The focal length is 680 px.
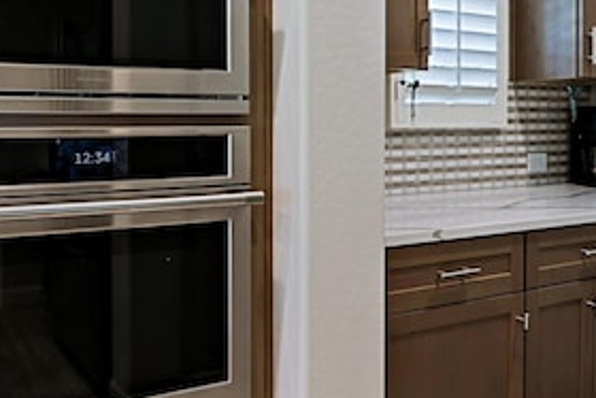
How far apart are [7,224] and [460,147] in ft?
7.06

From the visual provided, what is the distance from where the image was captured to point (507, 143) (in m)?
3.22

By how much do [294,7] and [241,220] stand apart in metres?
0.53

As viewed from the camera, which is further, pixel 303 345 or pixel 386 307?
pixel 386 307

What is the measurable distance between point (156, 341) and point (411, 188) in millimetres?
1556

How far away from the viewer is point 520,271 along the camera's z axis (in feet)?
7.61

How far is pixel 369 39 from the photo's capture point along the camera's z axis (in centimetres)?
172

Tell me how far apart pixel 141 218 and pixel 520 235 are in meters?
1.32

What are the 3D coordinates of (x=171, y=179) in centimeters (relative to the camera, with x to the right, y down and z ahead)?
(-30, -5, 156)

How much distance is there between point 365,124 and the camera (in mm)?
1740

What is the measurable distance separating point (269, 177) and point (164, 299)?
0.39m

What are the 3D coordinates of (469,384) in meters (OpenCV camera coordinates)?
(0.50, 0.55, 2.24)

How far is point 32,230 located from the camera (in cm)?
137

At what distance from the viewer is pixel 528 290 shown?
2.35 meters

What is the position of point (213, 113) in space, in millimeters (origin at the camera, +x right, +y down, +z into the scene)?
(-203, -205, 1598)

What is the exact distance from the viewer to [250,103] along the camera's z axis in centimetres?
165

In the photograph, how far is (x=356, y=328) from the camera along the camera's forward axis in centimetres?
180

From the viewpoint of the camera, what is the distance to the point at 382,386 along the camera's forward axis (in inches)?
73.7

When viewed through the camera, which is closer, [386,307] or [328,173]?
[328,173]

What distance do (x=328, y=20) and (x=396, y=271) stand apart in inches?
30.2
